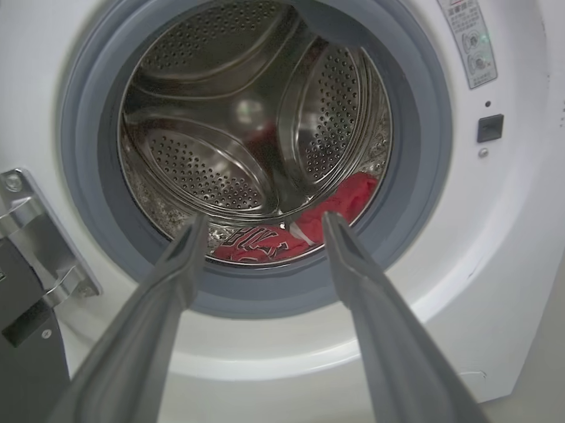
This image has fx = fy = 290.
<question>Compute the depth of the metal hinge at (x=35, y=235) in camera coordinates. Use a full sentence.</question>
<answer>The metal hinge at (x=35, y=235) lies at roughly 0.249 m from the camera.</answer>
<question>Compute the depth of the spot at pixel (x=56, y=227) in camera coordinates. Use a full sentence.</question>
<answer>The spot at pixel (x=56, y=227) lies at roughly 0.257 m from the camera.</answer>
<question>Compute the depth of the steel drum at (x=225, y=141) in camera coordinates. Use a full sentence.</question>
<answer>The steel drum at (x=225, y=141) lies at roughly 0.618 m from the camera.</answer>
<question>Compute the depth of the spot at pixel (x=227, y=43) in camera coordinates. Use a full sentence.</question>
<answer>The spot at pixel (x=227, y=43) lies at roughly 0.524 m from the camera.</answer>
<question>Compute the depth of the spot at pixel (x=203, y=341) in camera coordinates. Use a full sentence.</question>
<answer>The spot at pixel (x=203, y=341) lies at roughly 0.349 m from the camera.</answer>
<question>Compute the depth of the spot at pixel (x=409, y=77) in camera coordinates. Use a full sentence.</question>
<answer>The spot at pixel (x=409, y=77) lies at roughly 0.233 m from the camera.</answer>
